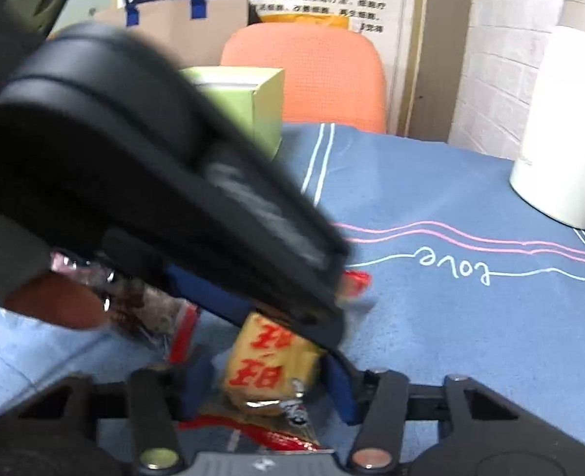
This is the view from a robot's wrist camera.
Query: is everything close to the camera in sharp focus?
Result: no, the big dark gripper part up close is blurry.
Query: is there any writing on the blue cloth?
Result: yes, it says love
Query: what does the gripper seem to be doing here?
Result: it seems to be grabbing or letting go of a small wrapped item on the table.
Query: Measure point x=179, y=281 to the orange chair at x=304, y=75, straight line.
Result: About 65.9cm.
